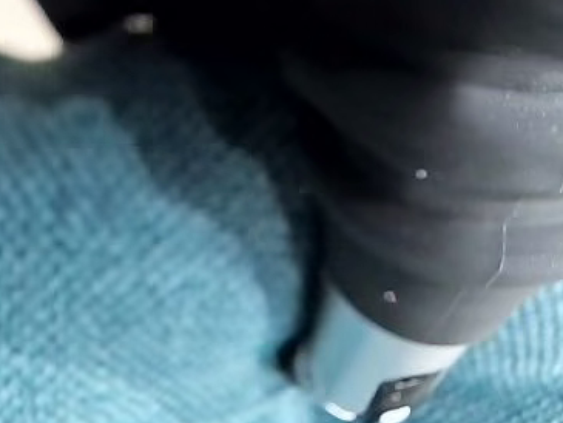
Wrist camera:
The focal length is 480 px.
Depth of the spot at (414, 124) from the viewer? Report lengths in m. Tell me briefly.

Measured from the camera, the spot at (414, 124) is 0.056 m away.

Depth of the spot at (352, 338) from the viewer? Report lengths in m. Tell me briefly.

Measured from the camera, the spot at (352, 338) is 0.071 m away.

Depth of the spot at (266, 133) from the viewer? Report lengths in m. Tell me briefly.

Measured from the camera, the spot at (266, 133) is 0.075 m away.

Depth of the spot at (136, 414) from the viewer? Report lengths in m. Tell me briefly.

Measured from the camera, the spot at (136, 414) is 0.070 m away.

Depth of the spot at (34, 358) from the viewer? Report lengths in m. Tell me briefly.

Measured from the camera, the spot at (34, 358) is 0.066 m away.

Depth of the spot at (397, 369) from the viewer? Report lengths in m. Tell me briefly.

Measured from the camera, the spot at (397, 369) is 0.072 m away.

